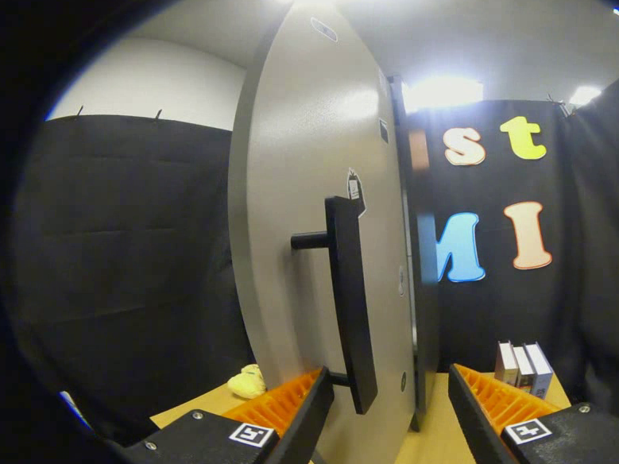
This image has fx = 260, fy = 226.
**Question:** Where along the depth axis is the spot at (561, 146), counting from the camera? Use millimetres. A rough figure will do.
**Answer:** 744

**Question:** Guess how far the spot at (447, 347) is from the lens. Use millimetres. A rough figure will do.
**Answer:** 920

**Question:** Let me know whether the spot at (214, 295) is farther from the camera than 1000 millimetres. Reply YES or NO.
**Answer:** YES

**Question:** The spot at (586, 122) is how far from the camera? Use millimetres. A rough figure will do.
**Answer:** 539

